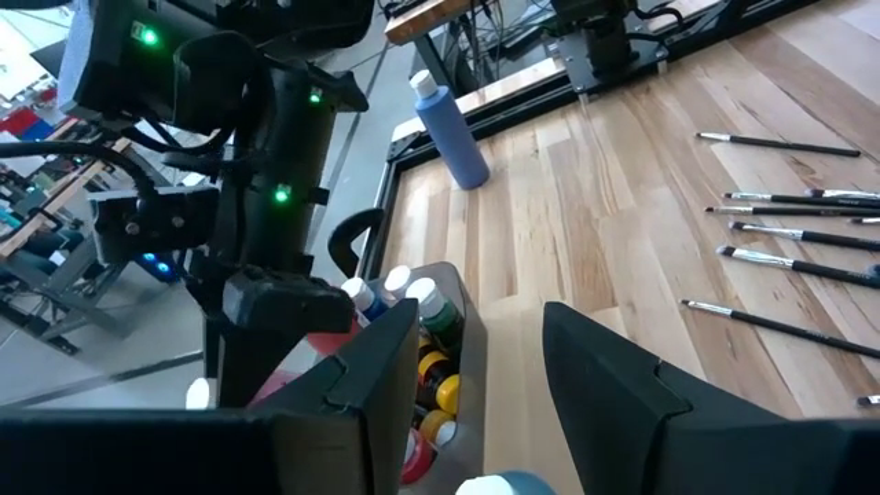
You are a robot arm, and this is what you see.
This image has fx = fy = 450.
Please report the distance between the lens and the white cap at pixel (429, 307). 14.2 in
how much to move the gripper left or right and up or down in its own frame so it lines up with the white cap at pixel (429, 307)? left: 0.8 in and down: 4.3 in
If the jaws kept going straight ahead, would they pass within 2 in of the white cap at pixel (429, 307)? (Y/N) N
